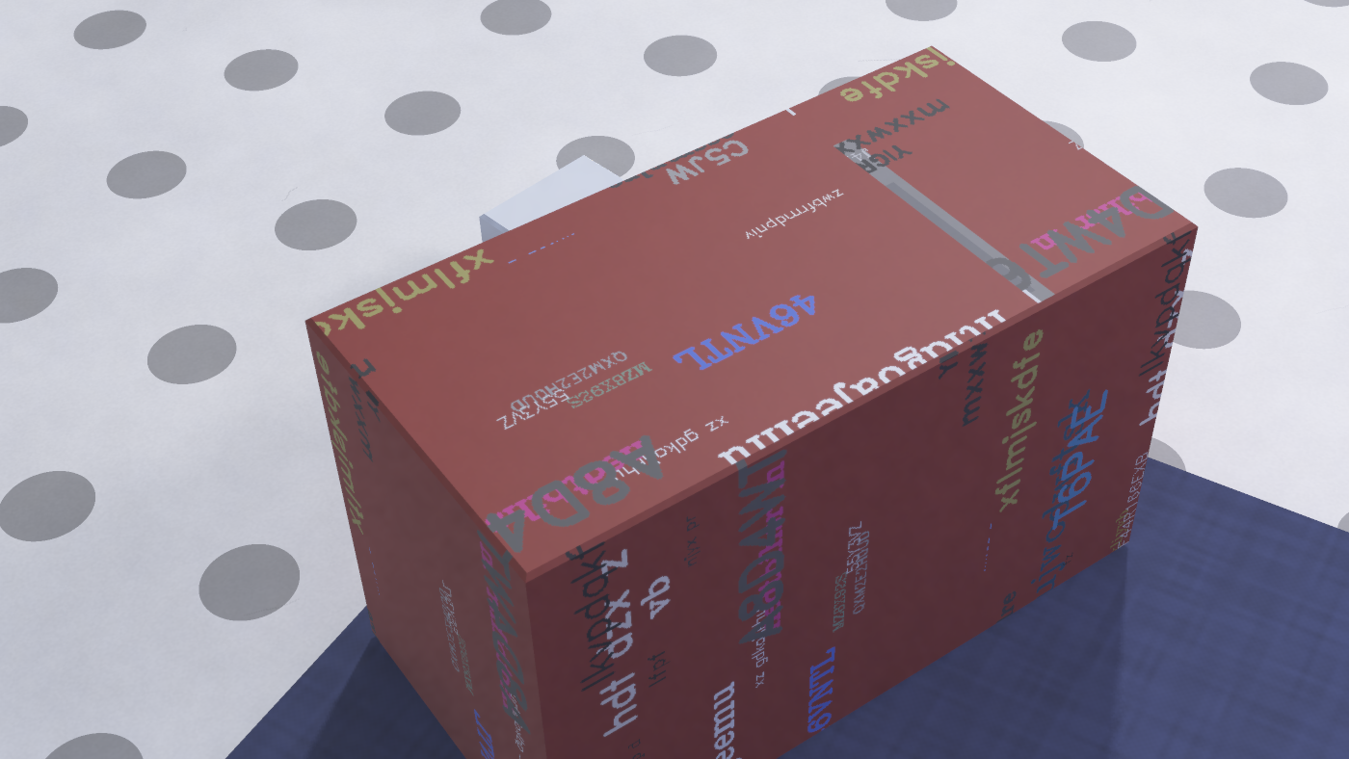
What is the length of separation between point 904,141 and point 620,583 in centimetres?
10.0

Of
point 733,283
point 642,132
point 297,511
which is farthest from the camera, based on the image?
point 642,132

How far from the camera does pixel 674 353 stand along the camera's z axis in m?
0.28

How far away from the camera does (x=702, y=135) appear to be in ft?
1.48

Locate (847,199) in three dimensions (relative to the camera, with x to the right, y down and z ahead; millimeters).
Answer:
(28, -30, 302)

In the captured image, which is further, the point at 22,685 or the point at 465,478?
the point at 22,685

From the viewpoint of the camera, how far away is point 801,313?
28.2 cm

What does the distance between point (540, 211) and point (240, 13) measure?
0.526 ft

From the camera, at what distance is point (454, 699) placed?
1.004ft

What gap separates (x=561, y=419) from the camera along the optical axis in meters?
0.27

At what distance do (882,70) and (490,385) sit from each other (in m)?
0.10

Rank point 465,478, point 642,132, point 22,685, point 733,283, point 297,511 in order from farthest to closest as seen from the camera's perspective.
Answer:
point 642,132, point 297,511, point 22,685, point 733,283, point 465,478

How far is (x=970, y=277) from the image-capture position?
28.7 cm

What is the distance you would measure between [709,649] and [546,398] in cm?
4.7

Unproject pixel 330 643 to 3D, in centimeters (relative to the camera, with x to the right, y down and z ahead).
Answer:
(-6.3, 4.8, 33.7)

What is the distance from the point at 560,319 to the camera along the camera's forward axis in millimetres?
282

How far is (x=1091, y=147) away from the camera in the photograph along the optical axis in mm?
444

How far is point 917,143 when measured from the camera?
31.3 centimetres

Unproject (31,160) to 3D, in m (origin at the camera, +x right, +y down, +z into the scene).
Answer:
(-0.158, -0.054, 0.451)

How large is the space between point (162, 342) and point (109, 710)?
9.9 cm

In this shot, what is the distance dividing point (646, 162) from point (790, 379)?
7.18 inches

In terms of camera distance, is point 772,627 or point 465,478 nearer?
point 465,478
